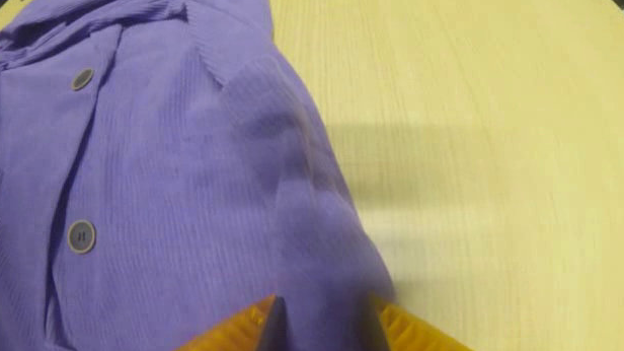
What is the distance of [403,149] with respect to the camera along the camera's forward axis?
174mm

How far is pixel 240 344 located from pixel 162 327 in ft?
0.21

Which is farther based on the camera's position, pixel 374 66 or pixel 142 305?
pixel 374 66

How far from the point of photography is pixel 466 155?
170mm

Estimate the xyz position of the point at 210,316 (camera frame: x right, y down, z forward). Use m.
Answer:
(-0.050, 0.077, 0.139)

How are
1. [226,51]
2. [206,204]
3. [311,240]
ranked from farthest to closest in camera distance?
[226,51] → [206,204] → [311,240]

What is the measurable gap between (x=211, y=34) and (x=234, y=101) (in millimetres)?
74

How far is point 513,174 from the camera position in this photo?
0.532 feet

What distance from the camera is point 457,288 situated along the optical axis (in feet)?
0.46

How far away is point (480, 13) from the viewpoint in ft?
0.75

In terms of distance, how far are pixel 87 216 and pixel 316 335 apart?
0.497ft

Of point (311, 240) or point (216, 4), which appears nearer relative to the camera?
point (311, 240)

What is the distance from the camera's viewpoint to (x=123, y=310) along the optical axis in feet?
0.46

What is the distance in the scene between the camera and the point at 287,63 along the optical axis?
19.9 centimetres

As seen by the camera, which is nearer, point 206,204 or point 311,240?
point 311,240

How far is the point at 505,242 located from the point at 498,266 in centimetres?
1.5

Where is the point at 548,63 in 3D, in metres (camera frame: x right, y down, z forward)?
(0.192, -0.105, 0.199)

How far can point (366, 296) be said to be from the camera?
13.4 centimetres

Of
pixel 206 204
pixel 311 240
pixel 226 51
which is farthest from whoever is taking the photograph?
pixel 226 51

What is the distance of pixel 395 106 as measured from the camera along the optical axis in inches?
7.38

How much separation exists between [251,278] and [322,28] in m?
0.20

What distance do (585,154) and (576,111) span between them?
0.141ft

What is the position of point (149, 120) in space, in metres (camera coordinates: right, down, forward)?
(-0.103, -0.039, 0.185)
